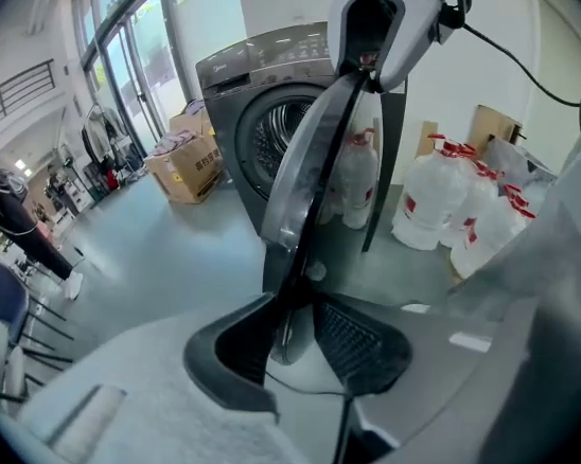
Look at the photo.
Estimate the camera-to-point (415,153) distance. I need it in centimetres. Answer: Roughly 83.2 centimeters
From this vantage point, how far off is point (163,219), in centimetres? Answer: Roughly 116.4 centimeters
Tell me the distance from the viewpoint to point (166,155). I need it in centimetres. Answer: Roughly 90.2 centimeters
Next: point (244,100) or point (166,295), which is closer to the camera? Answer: Point (244,100)
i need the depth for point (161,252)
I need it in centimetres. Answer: Roughly 91.9 centimeters
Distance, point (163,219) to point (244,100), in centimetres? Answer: Roughly 127.6 centimeters
